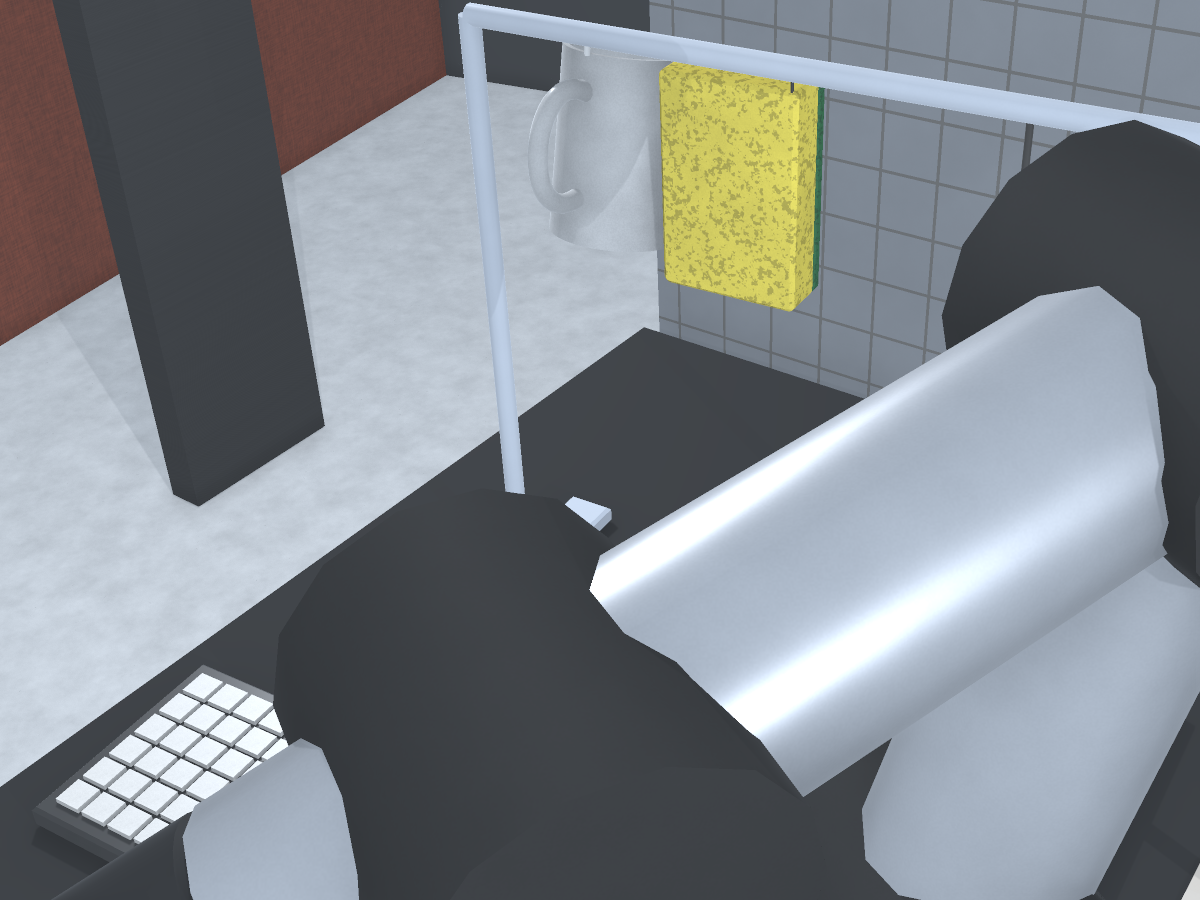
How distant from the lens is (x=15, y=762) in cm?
212.5

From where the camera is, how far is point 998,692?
440mm

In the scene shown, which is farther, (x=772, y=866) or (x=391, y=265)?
(x=391, y=265)

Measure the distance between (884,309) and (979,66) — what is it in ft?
0.662

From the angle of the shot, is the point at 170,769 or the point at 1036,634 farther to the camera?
the point at 170,769

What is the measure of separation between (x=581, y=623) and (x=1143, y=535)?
14.2 centimetres

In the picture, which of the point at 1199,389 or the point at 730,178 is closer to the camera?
the point at 1199,389

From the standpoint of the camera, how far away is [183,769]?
83.9cm

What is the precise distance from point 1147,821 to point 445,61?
3.690 metres

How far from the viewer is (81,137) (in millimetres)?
3154

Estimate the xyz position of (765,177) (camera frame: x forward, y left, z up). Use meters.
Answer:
(0.735, -0.077, 0.128)

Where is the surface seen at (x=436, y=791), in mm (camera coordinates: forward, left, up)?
(312, 33, -68)

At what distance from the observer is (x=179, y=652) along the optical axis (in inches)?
90.51

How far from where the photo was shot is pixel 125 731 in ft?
2.856

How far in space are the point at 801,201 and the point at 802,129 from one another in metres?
0.036

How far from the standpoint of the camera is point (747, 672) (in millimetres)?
344

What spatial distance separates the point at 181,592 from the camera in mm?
2417
